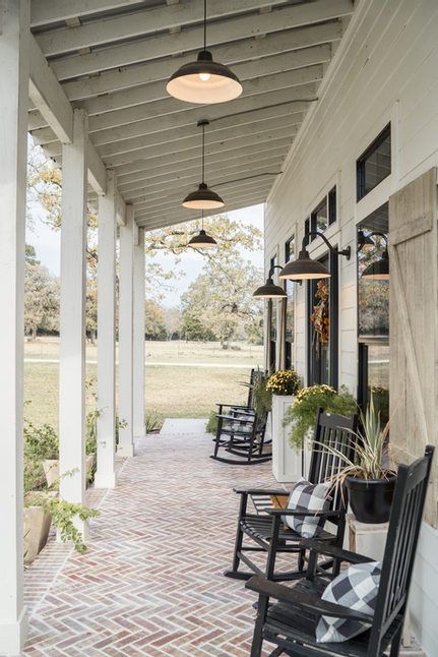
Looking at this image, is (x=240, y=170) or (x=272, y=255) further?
(x=272, y=255)

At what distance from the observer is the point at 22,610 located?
9.91ft

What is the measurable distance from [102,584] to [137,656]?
945mm

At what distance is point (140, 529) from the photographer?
15.9 feet

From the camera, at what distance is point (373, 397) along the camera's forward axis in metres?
4.18

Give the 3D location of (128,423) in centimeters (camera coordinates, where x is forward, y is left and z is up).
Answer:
(796, 116, -122)

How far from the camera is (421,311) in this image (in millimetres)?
2863

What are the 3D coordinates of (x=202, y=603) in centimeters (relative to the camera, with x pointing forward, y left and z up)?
(348, 9, -154)

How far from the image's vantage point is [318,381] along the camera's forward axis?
245 inches

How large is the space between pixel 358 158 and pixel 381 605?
128 inches

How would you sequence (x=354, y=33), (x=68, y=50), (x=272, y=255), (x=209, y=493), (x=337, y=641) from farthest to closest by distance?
1. (x=272, y=255)
2. (x=209, y=493)
3. (x=354, y=33)
4. (x=68, y=50)
5. (x=337, y=641)

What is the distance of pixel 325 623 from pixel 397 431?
1240 millimetres

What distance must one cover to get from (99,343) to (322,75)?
10.6ft

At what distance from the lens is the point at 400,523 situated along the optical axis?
81.9 inches

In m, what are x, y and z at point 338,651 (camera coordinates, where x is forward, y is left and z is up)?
(2.12, -0.41, -1.10)

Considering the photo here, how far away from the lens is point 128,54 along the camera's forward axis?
404cm

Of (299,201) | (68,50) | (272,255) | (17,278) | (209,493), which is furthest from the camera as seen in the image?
(272,255)

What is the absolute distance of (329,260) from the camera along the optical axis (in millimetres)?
5453

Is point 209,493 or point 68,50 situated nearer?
point 68,50

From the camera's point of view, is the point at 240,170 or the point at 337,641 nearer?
the point at 337,641

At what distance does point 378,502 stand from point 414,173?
5.32 ft

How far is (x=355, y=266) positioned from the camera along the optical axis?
457cm

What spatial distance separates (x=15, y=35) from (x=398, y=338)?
7.75 feet
